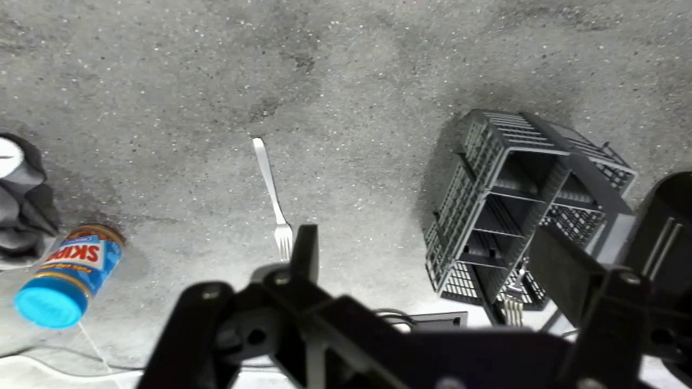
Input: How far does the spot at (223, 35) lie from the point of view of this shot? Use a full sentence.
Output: The spot at (223, 35) is at a depth of 43.1 centimeters.
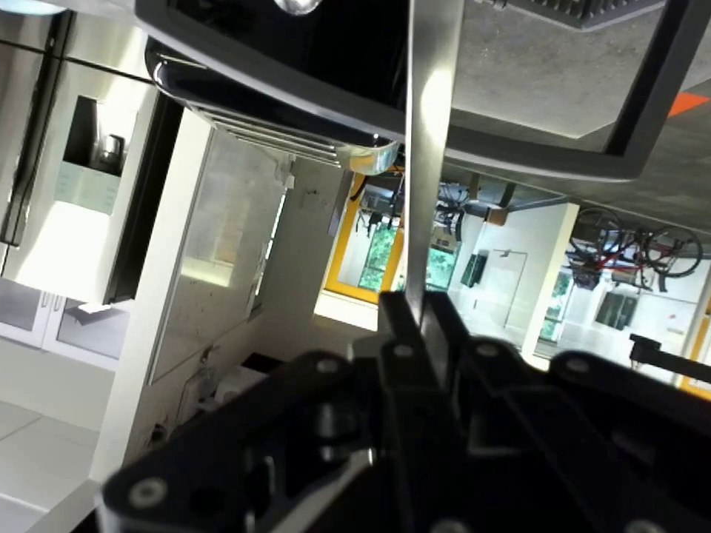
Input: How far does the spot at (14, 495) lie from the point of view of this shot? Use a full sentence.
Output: The spot at (14, 495) is at a depth of 241.0 centimeters.
